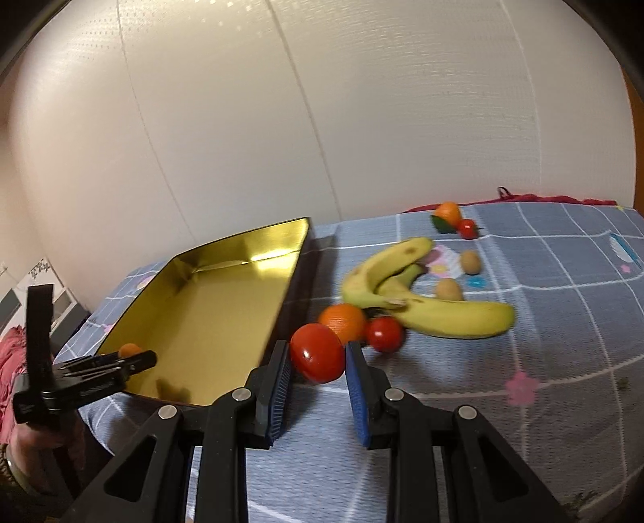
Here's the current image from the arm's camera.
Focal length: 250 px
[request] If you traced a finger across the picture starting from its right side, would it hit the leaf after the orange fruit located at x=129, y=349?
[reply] no
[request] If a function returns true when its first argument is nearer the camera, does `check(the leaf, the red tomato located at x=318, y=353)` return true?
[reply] no
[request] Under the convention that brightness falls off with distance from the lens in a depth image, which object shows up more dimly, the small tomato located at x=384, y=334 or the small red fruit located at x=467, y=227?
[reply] the small red fruit
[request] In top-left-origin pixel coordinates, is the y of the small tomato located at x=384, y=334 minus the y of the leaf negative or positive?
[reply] positive
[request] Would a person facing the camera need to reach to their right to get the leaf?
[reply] no
